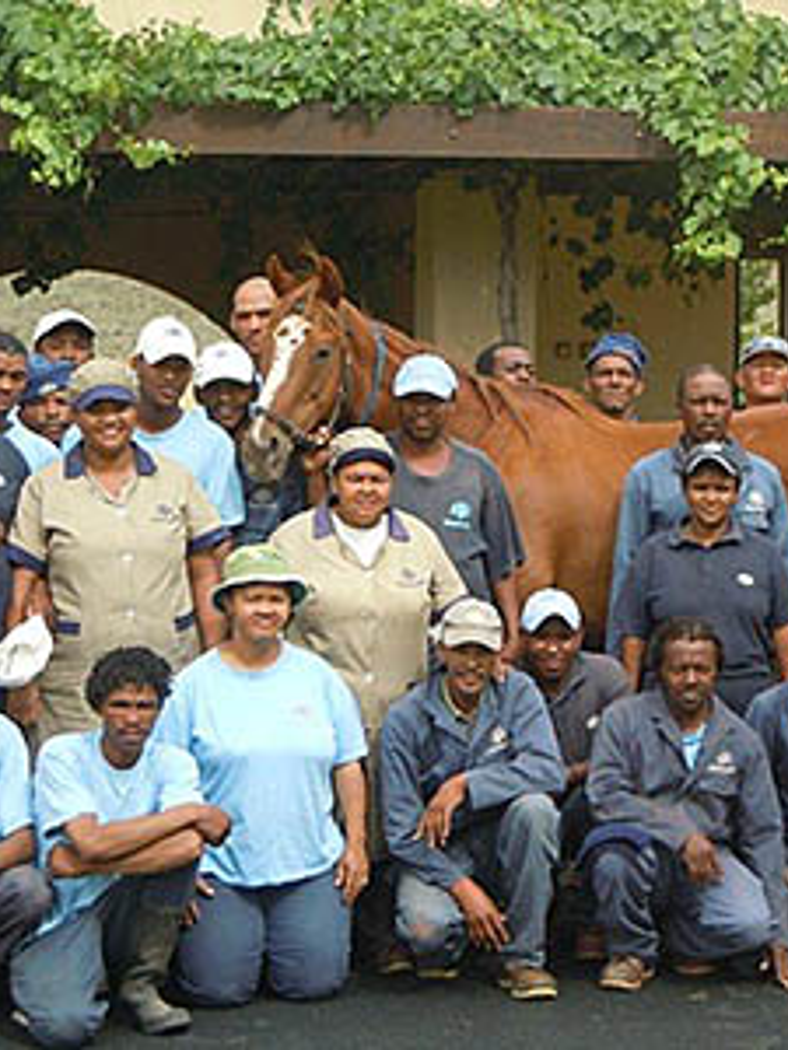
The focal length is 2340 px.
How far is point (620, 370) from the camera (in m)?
9.336
